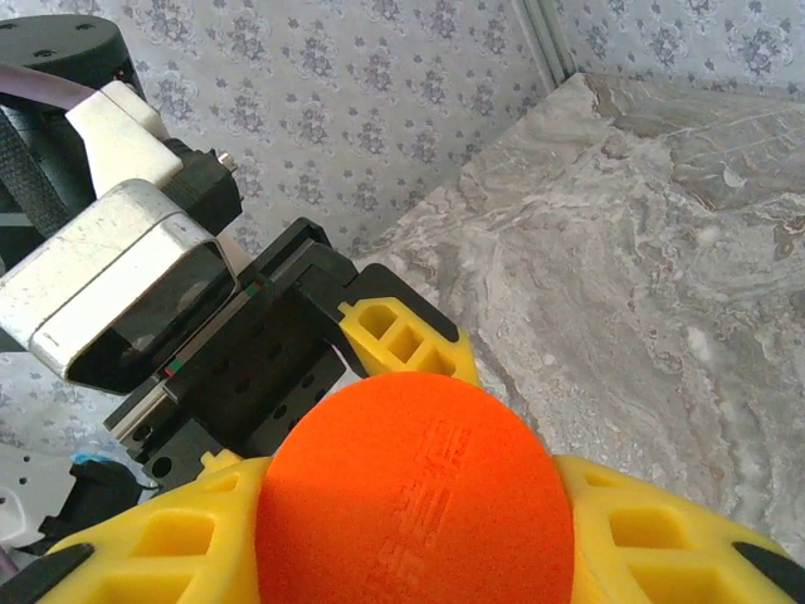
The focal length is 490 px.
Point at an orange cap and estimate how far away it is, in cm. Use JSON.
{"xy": [411, 491], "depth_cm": 6.9}
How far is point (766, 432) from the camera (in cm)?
30.5
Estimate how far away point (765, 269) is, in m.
0.371
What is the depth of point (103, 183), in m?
0.117
